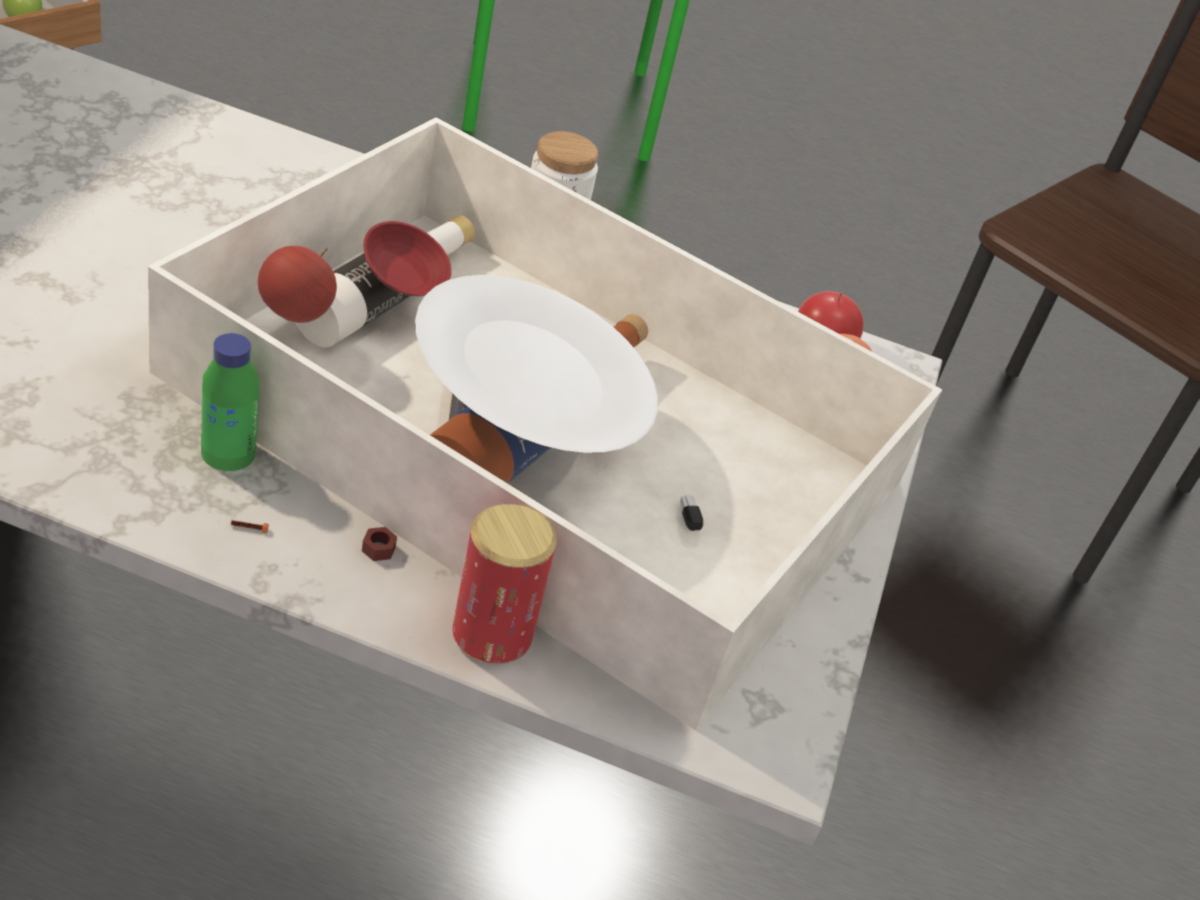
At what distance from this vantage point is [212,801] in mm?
1814

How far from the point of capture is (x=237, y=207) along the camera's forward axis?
1566mm

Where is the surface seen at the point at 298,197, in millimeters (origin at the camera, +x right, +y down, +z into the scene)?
(-287, -240, 1398)

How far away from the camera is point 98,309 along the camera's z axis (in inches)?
55.17

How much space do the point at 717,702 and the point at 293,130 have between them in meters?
0.890

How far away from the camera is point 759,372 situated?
1.464 metres

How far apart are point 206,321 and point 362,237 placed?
11.99 inches

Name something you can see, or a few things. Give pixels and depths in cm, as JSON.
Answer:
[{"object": "bowl", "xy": [406, 258], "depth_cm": 145.1}, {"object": "nut", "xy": [379, 537], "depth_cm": 124.5}]

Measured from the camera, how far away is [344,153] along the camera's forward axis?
168.4cm

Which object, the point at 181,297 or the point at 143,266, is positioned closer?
the point at 181,297

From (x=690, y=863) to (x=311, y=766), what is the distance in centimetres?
50.0

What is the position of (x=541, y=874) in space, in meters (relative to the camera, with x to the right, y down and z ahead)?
(-0.073, 0.527, 1.827)

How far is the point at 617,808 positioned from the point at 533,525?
0.898 metres

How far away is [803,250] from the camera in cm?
301.1

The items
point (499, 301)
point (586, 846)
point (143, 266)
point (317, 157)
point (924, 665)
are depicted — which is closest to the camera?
point (499, 301)

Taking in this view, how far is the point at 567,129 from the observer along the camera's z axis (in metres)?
3.188

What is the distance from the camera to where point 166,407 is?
51.99 inches

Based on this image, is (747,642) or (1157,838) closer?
(747,642)
